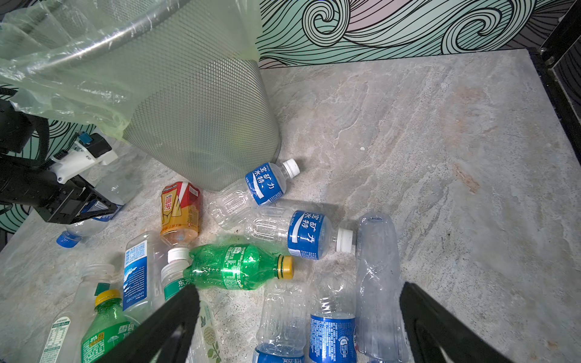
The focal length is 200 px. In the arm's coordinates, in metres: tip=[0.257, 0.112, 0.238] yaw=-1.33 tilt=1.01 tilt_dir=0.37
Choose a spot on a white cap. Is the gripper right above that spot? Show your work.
White cap: at (343, 233)
Going straight down, the gripper lands at: (329, 303)
Error right in the picture ~ 0.031 m
Error up in the picture ~ 0.079 m
Picture right, in the arm's axes = (cos(yaw), sin(yaw)) = (cos(-1.33), sin(-1.33)) = (0.238, -0.971)
Picture up, in the arm's axes = (-sin(yaw), cos(yaw)) = (0.971, 0.238)
Move = error right * picture right + error up * picture up = 0.031 * (0.238, -0.971) + 0.079 * (0.971, 0.238) = (0.084, -0.011) m
Goal = tip + move = (0.257, 0.112) + (0.084, -0.011) = (0.341, 0.101) m
Distance to move = sqrt(0.084**2 + (-0.011)**2) = 0.085 m
Lined up (within 0.02 m)? 0.085 >= 0.02, so no
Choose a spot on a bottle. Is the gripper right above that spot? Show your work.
Bottle: at (61, 351)
Going straight down, the gripper lands at: (329, 303)
Error right in the picture ~ -0.370 m
Error up in the picture ~ -0.050 m
Picture right, in the arm's axes = (cos(yaw), sin(yaw)) = (cos(-1.33), sin(-1.33)) = (0.238, -0.971)
Picture up, in the arm's axes = (-sin(yaw), cos(yaw)) = (0.971, 0.238)
Move = error right * picture right + error up * picture up = -0.370 * (0.238, -0.971) + (-0.050) * (0.971, 0.238) = (-0.137, 0.347) m
Goal = tip + move = (0.257, 0.112) + (-0.137, 0.347) = (0.120, 0.459) m
Distance to move = sqrt((-0.137)**2 + 0.347**2) = 0.373 m
Lined up (within 0.02 m)? 0.373 >= 0.02, so no
